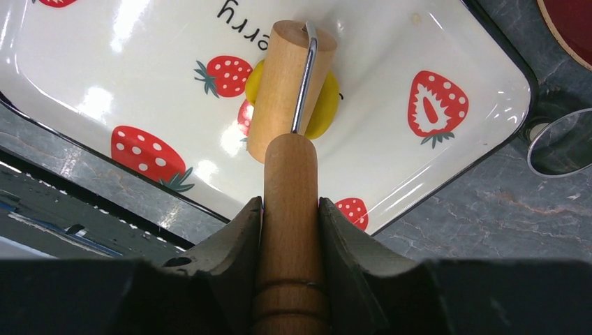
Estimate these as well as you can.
### What is the depth value of the point at (419,71)?
[A] 9 inches [B] 4 inches
[A] 9 inches

### Depth reading at the point at (378,35)?
[A] 8 inches [B] 17 inches
[A] 8 inches

### Which one's nearer, the point at (222,244) or the point at (93,128)?
[A] the point at (222,244) [B] the point at (93,128)
[A] the point at (222,244)

### Please tell me the depth of the point at (483,143) as seen from the camera.
[A] 2 inches [B] 10 inches [C] 6 inches [D] 4 inches
[B] 10 inches

### How far apart, point to point, are the point at (222,244) and the point at (378,35)?
[A] 7 inches [B] 4 inches
[A] 7 inches

### I want to know how far the point at (493,190) is from the camera.
[A] 115 inches [B] 25 inches [C] 53 inches [D] 12 inches
[D] 12 inches

### camera to the point at (77,239) distance pls
[A] 13 inches [B] 3 inches [C] 6 inches
[A] 13 inches

